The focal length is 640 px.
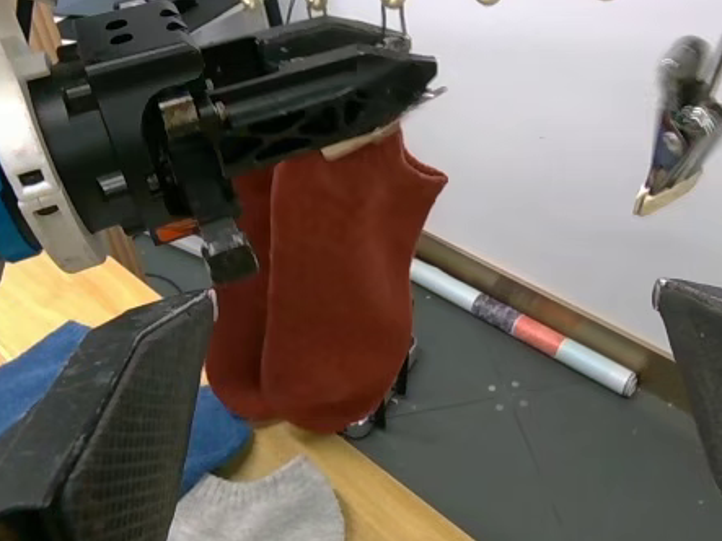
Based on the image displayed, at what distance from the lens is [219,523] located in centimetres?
31.9

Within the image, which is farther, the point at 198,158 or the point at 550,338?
the point at 550,338

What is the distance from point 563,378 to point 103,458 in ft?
3.684

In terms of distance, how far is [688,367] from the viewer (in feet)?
0.318

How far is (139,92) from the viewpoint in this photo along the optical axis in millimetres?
149

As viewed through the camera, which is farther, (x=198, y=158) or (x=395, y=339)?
(x=395, y=339)

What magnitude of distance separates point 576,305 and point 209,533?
92.5 cm

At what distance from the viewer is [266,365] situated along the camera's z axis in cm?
32.2

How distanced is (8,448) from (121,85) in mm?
105

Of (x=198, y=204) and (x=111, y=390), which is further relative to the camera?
(x=198, y=204)

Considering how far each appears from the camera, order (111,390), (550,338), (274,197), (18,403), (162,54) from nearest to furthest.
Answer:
(111,390) → (162,54) → (274,197) → (18,403) → (550,338)

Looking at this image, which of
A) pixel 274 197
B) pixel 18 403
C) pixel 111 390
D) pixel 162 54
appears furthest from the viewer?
pixel 18 403

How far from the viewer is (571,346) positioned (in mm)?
1119

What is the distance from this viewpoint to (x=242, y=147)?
0.533 ft

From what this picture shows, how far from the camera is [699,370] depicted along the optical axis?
0.093 meters

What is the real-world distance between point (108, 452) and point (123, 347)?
0.044 ft

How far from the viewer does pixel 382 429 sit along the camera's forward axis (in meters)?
1.056

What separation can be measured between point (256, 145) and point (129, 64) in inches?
1.39

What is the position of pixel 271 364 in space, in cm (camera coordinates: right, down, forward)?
(-4.4, 4.6, 32.1)

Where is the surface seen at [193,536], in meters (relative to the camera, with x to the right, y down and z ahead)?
(-0.080, 0.128, 0.314)

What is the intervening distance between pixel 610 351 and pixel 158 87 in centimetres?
108.0

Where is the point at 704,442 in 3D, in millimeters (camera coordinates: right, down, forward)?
(51, 25, 93)

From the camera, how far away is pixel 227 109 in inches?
6.19
